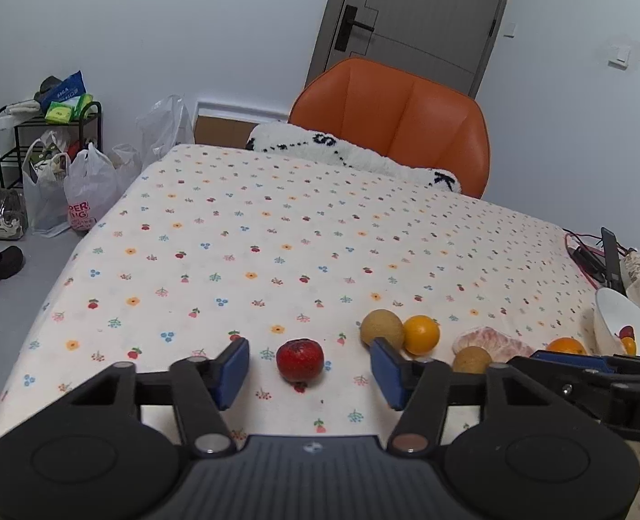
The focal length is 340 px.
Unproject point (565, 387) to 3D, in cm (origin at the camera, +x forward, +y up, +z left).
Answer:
(11.2, -5.5, -10.9)

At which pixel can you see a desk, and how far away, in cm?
(270,216), 29.4 cm

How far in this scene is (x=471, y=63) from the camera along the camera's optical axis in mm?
1419

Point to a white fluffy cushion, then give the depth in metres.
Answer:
(359, 153), 0.698 metres

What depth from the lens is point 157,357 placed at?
0.154 meters

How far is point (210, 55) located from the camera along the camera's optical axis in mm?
1285

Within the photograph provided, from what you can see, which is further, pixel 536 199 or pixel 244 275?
pixel 536 199

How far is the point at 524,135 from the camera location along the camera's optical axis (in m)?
1.197

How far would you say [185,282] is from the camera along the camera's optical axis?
0.664 feet

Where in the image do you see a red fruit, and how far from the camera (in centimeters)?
(300, 359), 15.6 centimeters

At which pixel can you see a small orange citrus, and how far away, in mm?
(421,333), 195 mm

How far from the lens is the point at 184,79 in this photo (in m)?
1.328

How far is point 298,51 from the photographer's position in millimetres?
1338

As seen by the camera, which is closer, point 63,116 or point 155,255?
point 155,255

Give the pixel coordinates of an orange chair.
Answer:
(397, 115)

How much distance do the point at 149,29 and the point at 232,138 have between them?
2.310 feet

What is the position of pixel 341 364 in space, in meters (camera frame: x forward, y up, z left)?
(0.184, -0.059, -0.012)

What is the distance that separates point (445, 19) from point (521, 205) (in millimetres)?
982

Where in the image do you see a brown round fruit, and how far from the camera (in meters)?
[380, 327], 0.189 meters

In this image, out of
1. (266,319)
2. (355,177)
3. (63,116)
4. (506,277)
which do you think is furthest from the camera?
(63,116)

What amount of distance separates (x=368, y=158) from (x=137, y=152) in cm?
114.5

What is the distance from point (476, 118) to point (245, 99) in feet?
3.722

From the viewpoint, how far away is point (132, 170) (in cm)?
130.8
